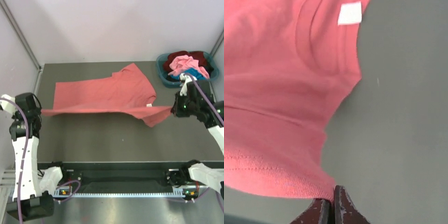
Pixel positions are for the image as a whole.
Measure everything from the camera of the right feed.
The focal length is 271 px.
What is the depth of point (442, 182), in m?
0.384
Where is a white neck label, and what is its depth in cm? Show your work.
Location: (350, 13)
Edges: (339, 13), (361, 12)
Size in pixels = sqrt((361 - 339)^2 + (13 - 12)^2) = 22 px
Real size: about 3.0 cm
Depth = focal length * real size / size in pixels = 271 * 3.0 / 22 = 37.0 cm
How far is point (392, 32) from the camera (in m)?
0.369
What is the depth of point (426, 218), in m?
0.394
